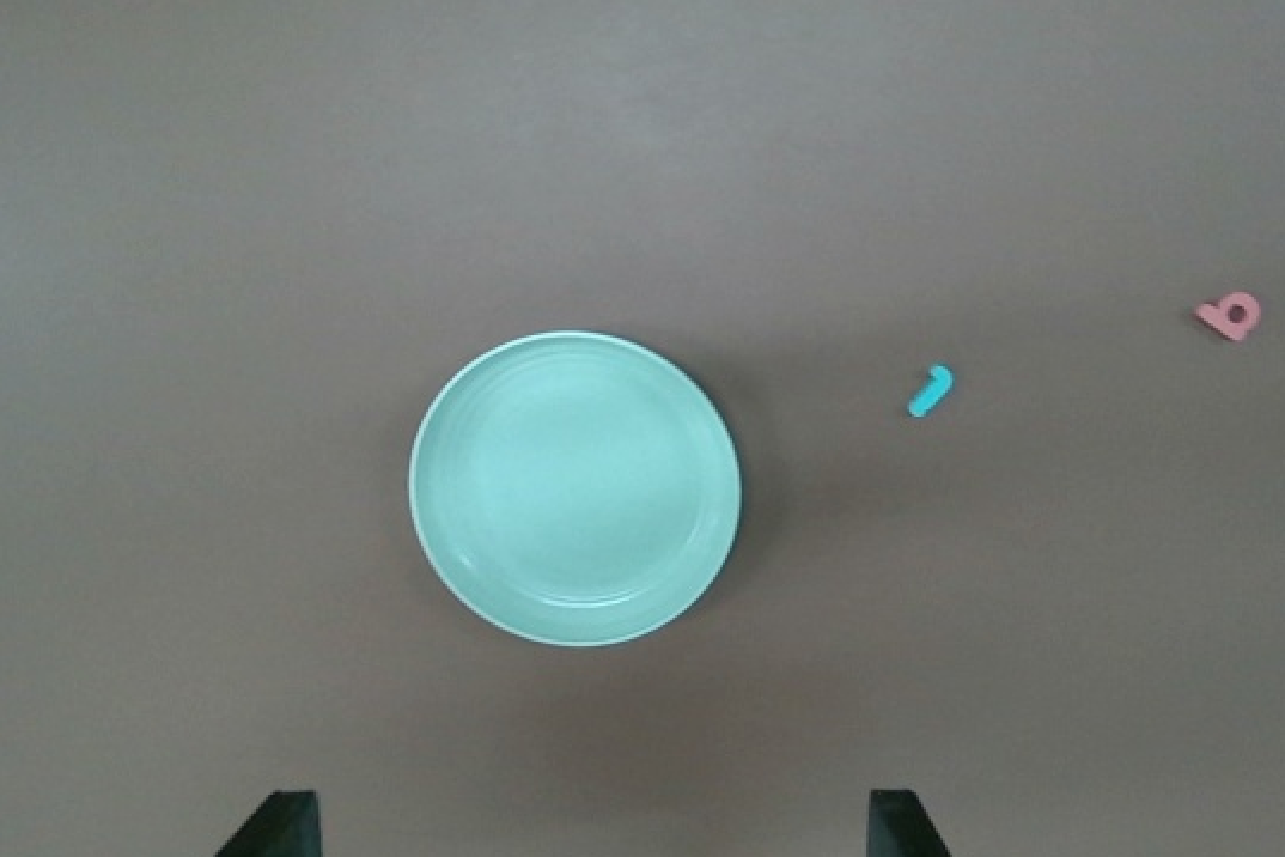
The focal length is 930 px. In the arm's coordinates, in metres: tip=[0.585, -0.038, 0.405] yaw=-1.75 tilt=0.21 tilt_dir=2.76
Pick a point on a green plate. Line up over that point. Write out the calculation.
Green plate: pixel (575, 489)
Going straight down, the gripper lands at: (666, 370)
Offset right in the picture ~ -0.057 m
Offset up in the picture ~ -0.076 m
Picture right, in the arm's axes = (cos(yaw), sin(yaw)) = (cos(-1.75), sin(-1.75)) = (-0.178, -0.984)
Picture up, in the arm's axes = (-sin(yaw), cos(yaw)) = (0.984, -0.178)
Move = offset right * picture right + offset up * picture up = -0.057 * (-0.178, -0.984) + (-0.076) * (0.984, -0.178) = (-0.065, 0.070) m
Target = tip + move = (0.585, -0.038) + (-0.065, 0.070) = (0.520, 0.032) m
Distance to move = sqrt((-0.065)**2 + 0.070**2) = 0.096 m
Already lined up (within 0.02 m)? 0.096 >= 0.02, so no
